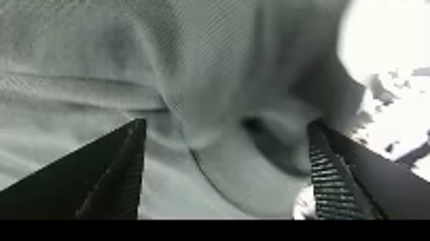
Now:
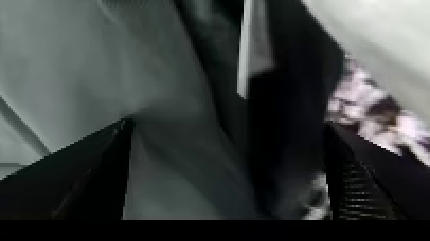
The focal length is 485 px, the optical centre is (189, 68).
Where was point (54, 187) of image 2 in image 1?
on the gripper
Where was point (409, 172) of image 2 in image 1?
on the gripper
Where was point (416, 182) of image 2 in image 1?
on the gripper
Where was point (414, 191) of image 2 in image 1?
on the gripper
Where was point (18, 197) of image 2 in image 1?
on the gripper
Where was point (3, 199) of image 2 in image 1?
on the gripper
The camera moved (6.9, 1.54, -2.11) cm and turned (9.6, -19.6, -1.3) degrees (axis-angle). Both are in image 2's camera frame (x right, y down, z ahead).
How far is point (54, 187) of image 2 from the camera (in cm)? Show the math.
Match in image 1: it moves with the camera, so can't triangulate
Depth ≈ 12.1 cm
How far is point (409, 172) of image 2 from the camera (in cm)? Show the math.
Match in image 1: it moves with the camera, so can't triangulate
Depth ≈ 12.8 cm
